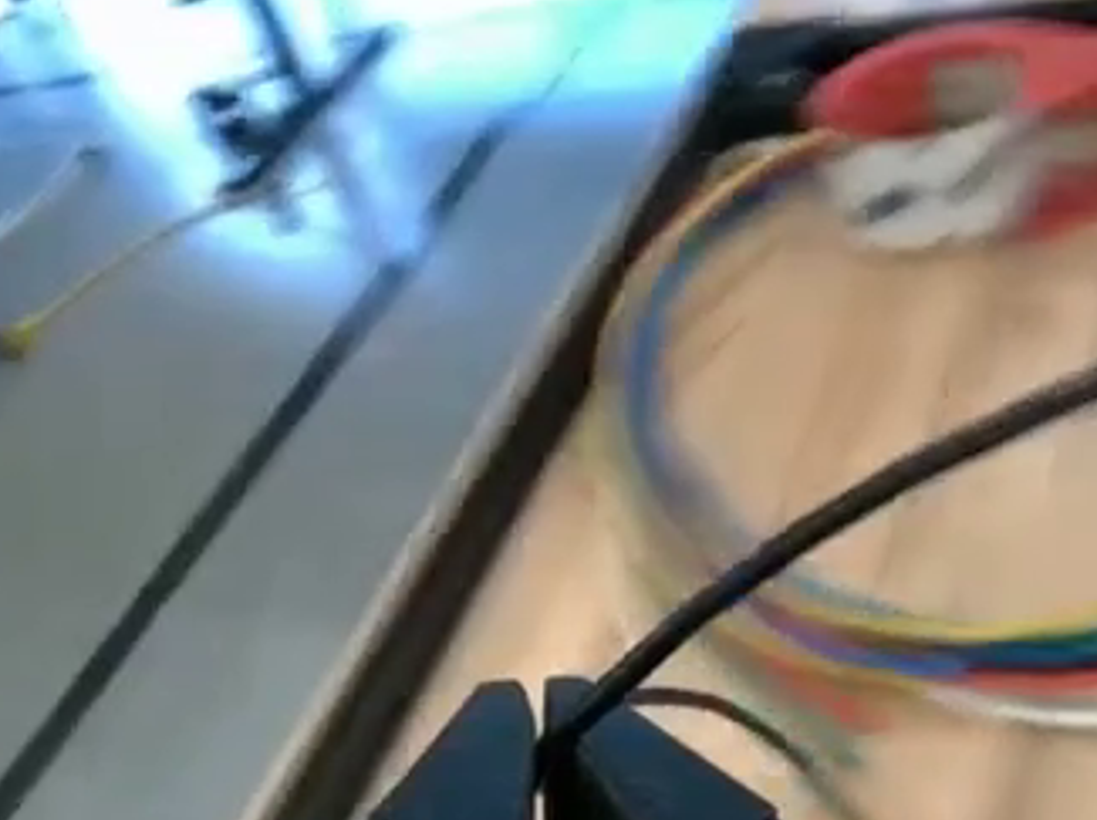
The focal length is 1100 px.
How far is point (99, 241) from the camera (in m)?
2.784
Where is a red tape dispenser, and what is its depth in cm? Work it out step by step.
Pixel: (997, 119)
Edge pixels: (1005, 21), (1032, 232)
Apparent size = √((1032 - 1005)² + (232 - 21)²) = 213 px
Actual size ≈ 8.5 cm
Depth = focal length × actual size / apparent size = 1100 × 8.5 / 213 = 43.9 cm
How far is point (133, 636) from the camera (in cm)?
174.5
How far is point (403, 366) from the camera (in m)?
1.972
